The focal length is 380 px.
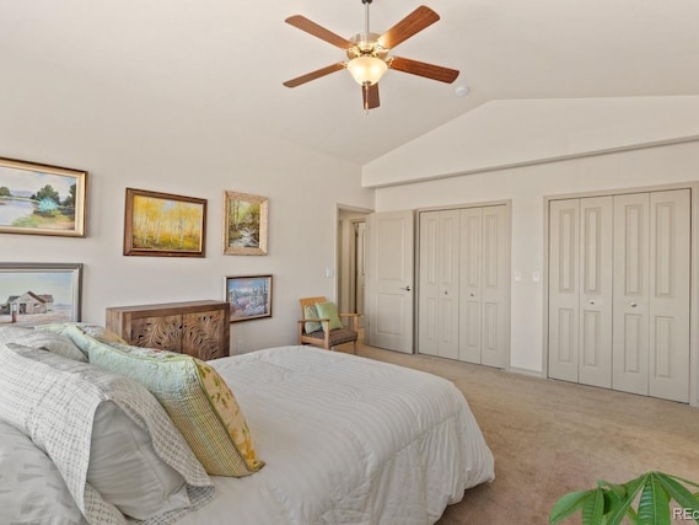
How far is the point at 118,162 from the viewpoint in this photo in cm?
322

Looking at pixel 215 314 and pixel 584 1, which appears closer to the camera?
pixel 584 1

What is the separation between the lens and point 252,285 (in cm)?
423

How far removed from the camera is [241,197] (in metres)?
4.11

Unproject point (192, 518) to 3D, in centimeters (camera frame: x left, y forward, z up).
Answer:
(40, 100, -66)

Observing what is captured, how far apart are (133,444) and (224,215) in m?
3.22

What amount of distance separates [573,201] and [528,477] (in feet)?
9.70

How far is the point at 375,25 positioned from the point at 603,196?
2.85 m

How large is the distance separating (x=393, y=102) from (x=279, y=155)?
143 cm

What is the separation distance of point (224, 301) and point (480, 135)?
3.39 metres

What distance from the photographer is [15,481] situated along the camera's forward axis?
84 centimetres

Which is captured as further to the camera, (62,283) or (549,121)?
(549,121)

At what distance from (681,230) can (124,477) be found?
448 centimetres

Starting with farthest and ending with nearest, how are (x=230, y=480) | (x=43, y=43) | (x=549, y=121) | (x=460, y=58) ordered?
(x=549, y=121), (x=460, y=58), (x=43, y=43), (x=230, y=480)

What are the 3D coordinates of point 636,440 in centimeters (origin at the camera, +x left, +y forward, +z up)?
(-207, 270, -128)

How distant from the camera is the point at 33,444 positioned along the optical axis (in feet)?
3.30

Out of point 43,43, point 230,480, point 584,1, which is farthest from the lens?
point 43,43

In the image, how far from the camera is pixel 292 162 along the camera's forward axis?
4.63 metres

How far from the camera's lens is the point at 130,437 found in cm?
97

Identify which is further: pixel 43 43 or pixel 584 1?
pixel 43 43

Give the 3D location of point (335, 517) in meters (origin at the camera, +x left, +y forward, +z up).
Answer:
(0.04, 1.24, -0.82)

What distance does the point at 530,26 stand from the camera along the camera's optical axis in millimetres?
2572

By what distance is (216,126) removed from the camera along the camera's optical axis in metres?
3.86
